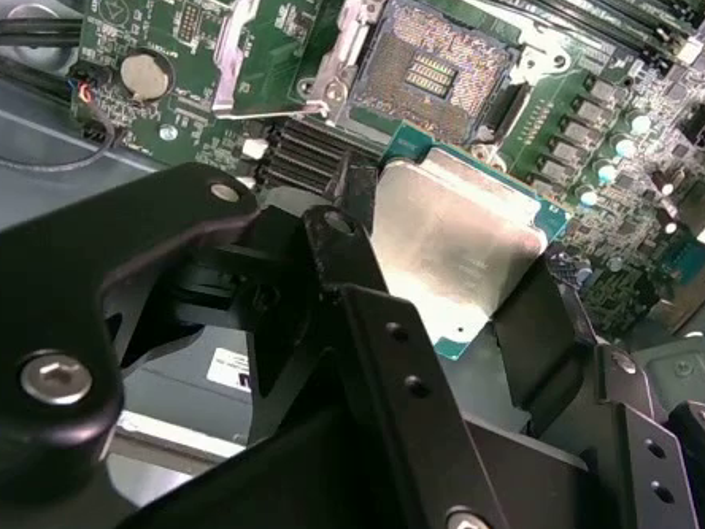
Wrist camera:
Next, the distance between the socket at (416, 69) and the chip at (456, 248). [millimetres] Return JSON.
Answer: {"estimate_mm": 148}
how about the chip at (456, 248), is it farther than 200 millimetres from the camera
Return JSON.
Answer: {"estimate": false}
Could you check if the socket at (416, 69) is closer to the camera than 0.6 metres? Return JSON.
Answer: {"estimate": true}
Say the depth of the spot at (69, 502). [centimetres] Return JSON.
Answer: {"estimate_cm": 6.4}
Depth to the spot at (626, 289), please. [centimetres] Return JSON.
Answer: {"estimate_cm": 32.4}
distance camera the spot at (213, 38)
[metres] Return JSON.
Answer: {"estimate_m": 0.273}
